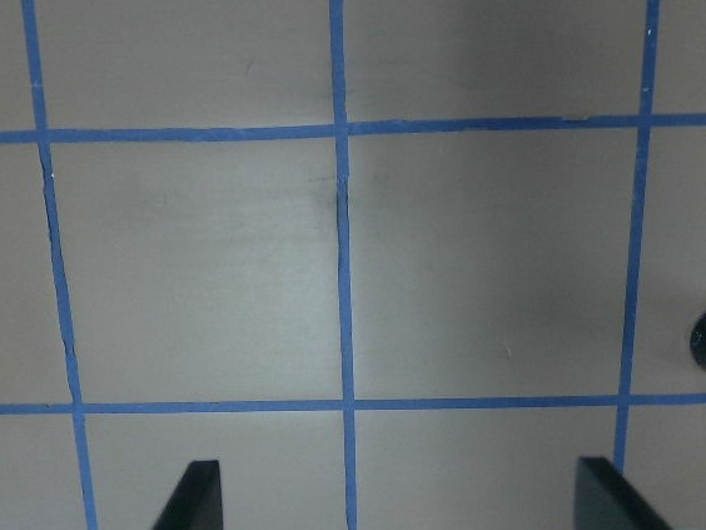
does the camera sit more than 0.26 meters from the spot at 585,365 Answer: yes
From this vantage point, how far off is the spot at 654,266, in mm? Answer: 483 millimeters
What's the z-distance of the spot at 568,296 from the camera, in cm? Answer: 48.9 centimeters
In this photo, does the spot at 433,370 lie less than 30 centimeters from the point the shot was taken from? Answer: no
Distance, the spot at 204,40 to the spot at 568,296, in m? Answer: 0.362 meters
